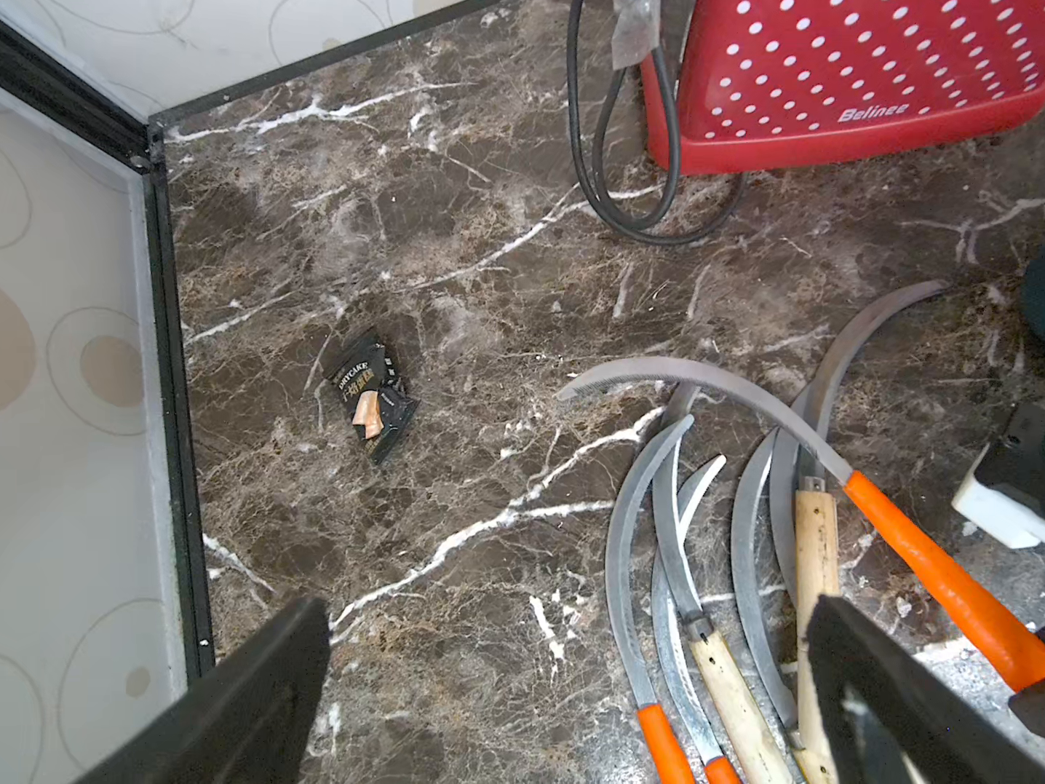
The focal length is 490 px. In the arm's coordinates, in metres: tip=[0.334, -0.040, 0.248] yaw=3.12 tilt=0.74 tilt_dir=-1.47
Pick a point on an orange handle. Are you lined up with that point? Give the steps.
Orange handle: pixel (665, 742)
Spot straight below the gripper: (609, 527)
Gap right in the picture ~ 0.030 m
Gap up in the picture ~ -0.113 m
Picture right, in the arm's axes = (cos(yaw), sin(yaw)) = (cos(3.12), sin(3.12)) = (-1.000, 0.022)
Picture up, in the arm's axes = (-sin(yaw), cos(yaw)) = (-0.022, -1.000)
Move = gap right * picture right + gap up * picture up = 0.030 * (-1.000, 0.022) + (-0.113) * (-0.022, -1.000) = (-0.028, 0.114) m
New position = tip + move = (0.334, -0.040) + (-0.028, 0.114) = (0.306, 0.074) m
Distance to move = sqrt((-0.028)**2 + 0.114**2) = 0.117 m
Lined up (within 0.02 m)? 0.117 >= 0.02, so no
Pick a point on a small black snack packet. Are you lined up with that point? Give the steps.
Small black snack packet: pixel (369, 385)
Spot straight below the gripper: (609, 527)
Gap right in the picture ~ -0.166 m
Gap up in the picture ~ 0.089 m
Picture right, in the arm's axes = (cos(yaw), sin(yaw)) = (cos(3.12), sin(3.12)) = (-1.000, 0.022)
Picture up, in the arm's axes = (-sin(yaw), cos(yaw)) = (-0.022, -1.000)
Move = gap right * picture right + gap up * picture up = -0.166 * (-1.000, 0.022) + 0.089 * (-0.022, -1.000) = (0.164, -0.093) m
New position = tip + move = (0.334, -0.040) + (0.164, -0.093) = (0.498, -0.133) m
Distance to move = sqrt(0.164**2 + (-0.093)**2) = 0.189 m
Lined up (within 0.02 m)? 0.189 >= 0.02, so no
